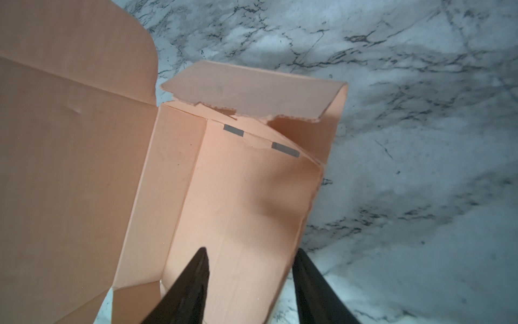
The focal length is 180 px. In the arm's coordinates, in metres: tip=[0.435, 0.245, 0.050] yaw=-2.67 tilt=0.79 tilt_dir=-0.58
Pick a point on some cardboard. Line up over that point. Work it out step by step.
Cardboard: pixel (132, 182)
Spot straight below the gripper: (271, 248)
Offset right in the image ≈ -0.083 m
Offset up in the image ≈ 0.039 m
Image right, in the arm's axes = (cos(yaw), sin(yaw)) = (cos(-2.67), sin(-2.67)) = (-0.891, -0.454)
Image up, in the arm's axes = (-sin(yaw), cos(yaw)) = (0.454, -0.891)
Move = offset right × image right + offset up × image up = -0.083 × (-0.891, -0.454) + 0.039 × (0.454, -0.891) = (0.092, 0.003) m
New position = tip + move = (0.435, 0.245) + (0.092, 0.003) = (0.527, 0.248) m
Length of the move = √(0.092² + 0.003²) = 0.092 m
Lined up to begin with (within 0.02 m)? 0.092 ≥ 0.02, so no
